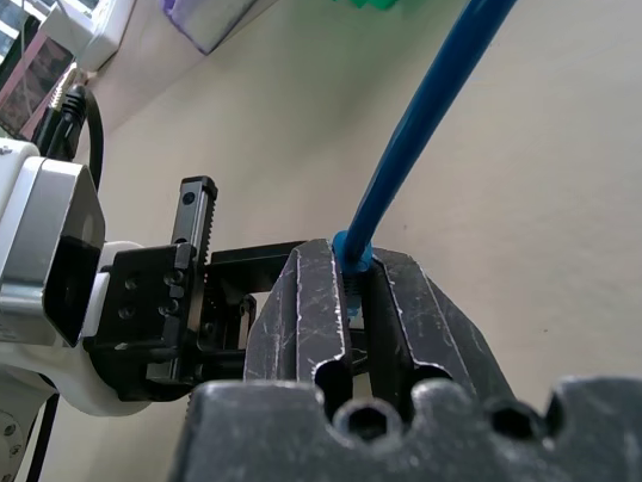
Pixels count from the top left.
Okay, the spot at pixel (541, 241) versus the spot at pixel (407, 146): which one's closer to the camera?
spot at pixel (407, 146)
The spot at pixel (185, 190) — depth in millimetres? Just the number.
174
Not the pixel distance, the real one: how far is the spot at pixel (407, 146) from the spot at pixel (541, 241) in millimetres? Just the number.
93
